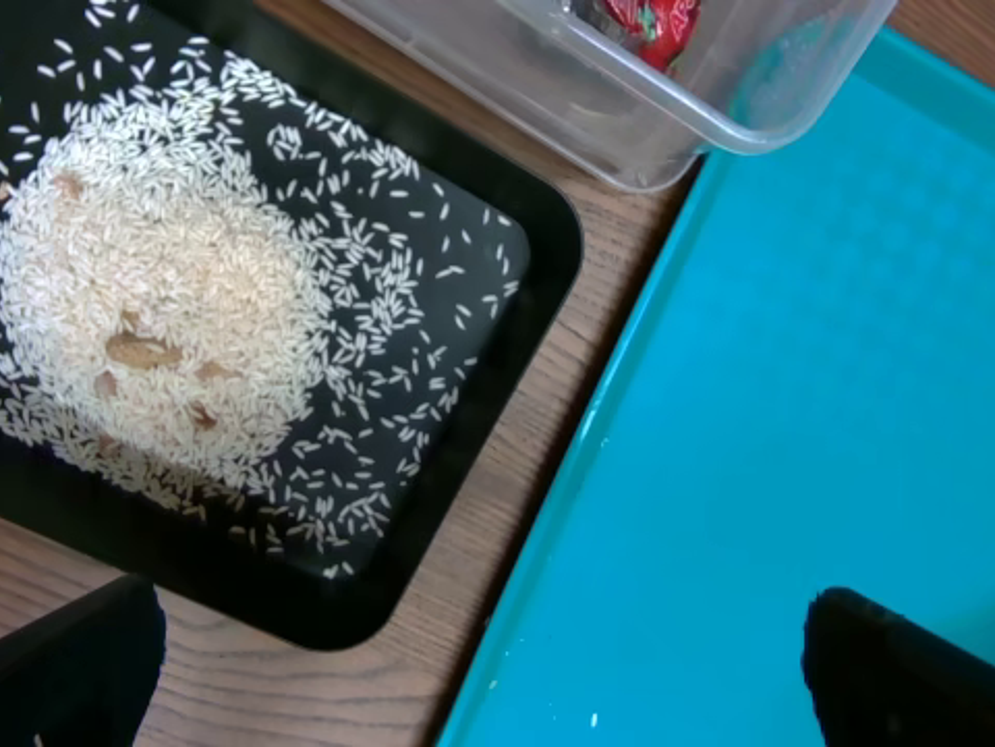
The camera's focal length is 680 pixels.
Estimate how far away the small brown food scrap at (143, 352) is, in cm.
24.2
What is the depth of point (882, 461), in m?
0.30
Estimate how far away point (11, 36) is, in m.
0.23
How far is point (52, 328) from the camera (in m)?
0.25
